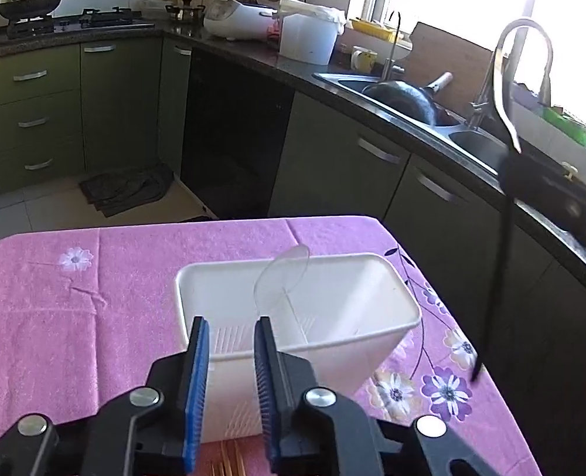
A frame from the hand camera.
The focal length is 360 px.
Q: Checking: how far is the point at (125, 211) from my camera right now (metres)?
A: 1.54 m.
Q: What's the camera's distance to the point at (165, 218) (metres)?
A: 1.58 m.
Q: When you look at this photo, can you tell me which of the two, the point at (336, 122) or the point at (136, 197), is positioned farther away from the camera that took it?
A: The point at (136, 197).
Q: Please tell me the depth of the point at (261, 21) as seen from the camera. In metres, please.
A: 1.25 m.
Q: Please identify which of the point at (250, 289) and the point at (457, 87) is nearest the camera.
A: The point at (250, 289).
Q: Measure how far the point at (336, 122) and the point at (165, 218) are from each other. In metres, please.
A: 0.99 m.
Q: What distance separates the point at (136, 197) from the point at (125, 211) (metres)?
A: 0.11 m.
